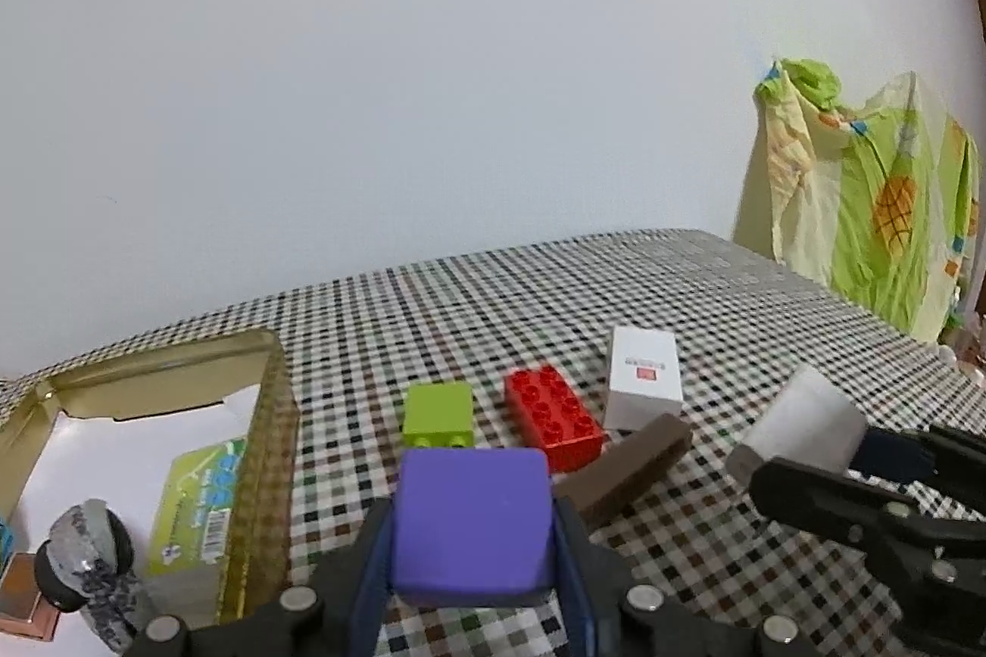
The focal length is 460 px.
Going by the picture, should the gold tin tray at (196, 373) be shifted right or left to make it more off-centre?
left
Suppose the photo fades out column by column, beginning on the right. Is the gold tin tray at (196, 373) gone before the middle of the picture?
no
